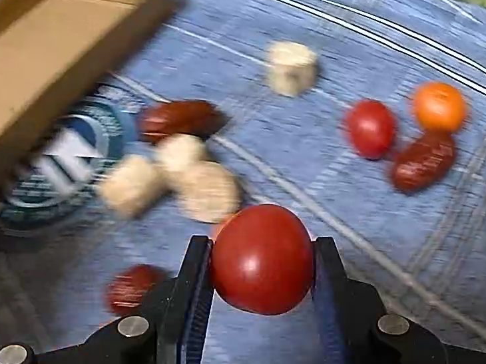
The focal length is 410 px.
The red tomato at (x=262, y=268) has a depth from the camera of 10.4 centimetres.
The red tomato at (x=262, y=268) measures 2.8 centimetres across.
